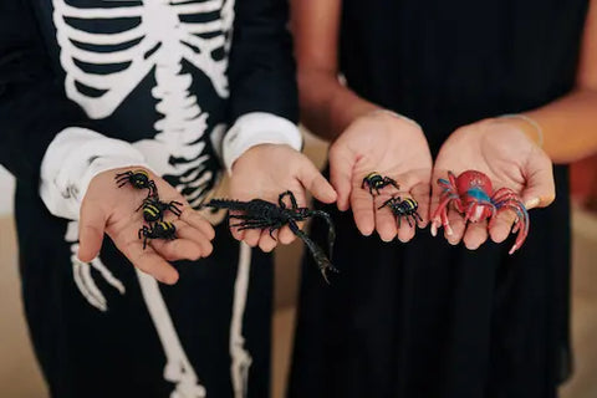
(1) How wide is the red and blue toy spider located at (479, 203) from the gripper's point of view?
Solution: 0.083m.
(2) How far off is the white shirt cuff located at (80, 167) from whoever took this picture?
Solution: 0.944m.
